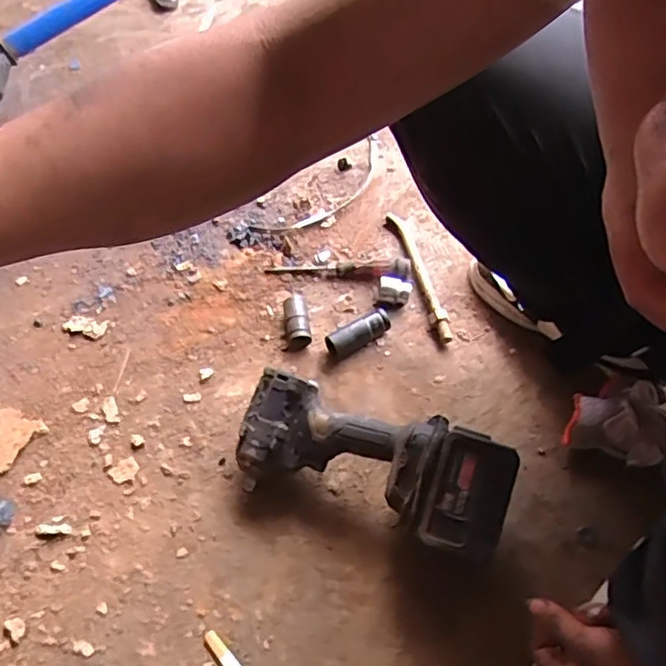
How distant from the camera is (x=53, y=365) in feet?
2.396

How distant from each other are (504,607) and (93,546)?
407mm

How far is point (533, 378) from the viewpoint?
711 mm

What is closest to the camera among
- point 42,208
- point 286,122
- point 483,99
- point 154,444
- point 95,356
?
point 42,208

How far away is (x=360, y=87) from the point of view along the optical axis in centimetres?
32.1

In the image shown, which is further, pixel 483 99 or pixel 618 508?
pixel 618 508

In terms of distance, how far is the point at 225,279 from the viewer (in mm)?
788

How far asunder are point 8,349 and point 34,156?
525 millimetres

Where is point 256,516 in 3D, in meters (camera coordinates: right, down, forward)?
(-0.080, 0.189, 0.627)

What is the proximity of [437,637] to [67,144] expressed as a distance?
0.513m

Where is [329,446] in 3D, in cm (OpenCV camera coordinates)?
(-0.4, 11.4, 61.0)

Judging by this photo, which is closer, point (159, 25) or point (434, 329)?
point (434, 329)

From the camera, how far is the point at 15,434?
67.0cm

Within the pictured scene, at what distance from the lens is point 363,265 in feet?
2.571

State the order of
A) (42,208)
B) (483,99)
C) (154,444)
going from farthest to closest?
(154,444) → (483,99) → (42,208)

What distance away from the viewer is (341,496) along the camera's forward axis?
2.100ft

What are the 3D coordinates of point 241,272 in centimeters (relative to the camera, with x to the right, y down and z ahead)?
(-12.0, -8.0, 79.5)

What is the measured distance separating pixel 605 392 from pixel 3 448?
664mm

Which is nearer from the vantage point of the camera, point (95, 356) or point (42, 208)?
point (42, 208)

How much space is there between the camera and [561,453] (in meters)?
0.654

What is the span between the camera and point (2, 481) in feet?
2.116

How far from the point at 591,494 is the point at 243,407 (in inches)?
15.24

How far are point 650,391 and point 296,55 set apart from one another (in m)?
0.506
